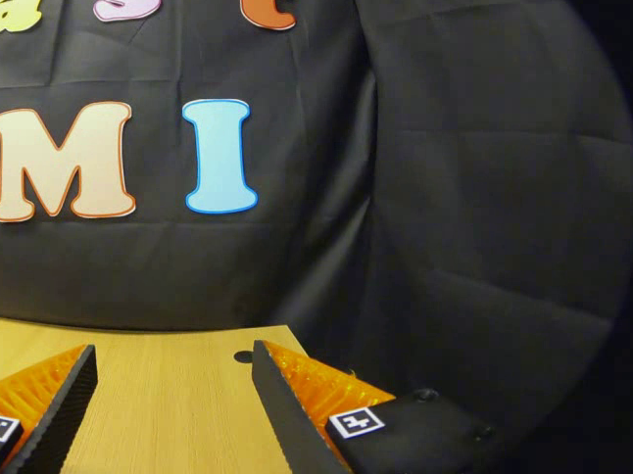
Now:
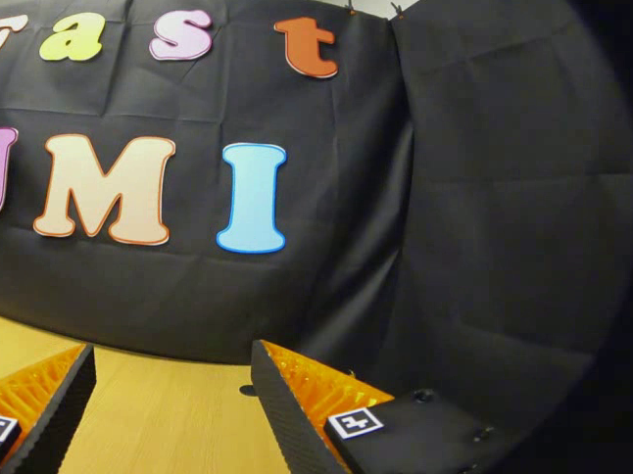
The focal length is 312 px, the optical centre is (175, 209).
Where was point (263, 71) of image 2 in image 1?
[217, 25]
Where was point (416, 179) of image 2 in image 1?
[383, 130]
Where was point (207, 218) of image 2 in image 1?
[173, 182]
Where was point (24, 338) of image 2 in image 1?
[6, 335]
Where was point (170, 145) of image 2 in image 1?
[125, 108]
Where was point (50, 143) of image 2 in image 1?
out of view
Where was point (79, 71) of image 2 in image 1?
[19, 42]
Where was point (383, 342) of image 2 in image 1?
[364, 294]
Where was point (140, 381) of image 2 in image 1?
[134, 363]
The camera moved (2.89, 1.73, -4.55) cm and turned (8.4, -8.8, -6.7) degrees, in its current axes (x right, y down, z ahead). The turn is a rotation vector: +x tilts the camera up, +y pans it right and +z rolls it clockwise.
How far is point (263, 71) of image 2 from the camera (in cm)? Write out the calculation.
Same point in image 1: (217, 25)
Lens distortion: too large to triangulate
Estimated depth: about 78.9 cm
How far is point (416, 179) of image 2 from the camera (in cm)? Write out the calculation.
Same point in image 1: (383, 130)
Lens distortion: too large to triangulate
Estimated depth: about 69.0 cm
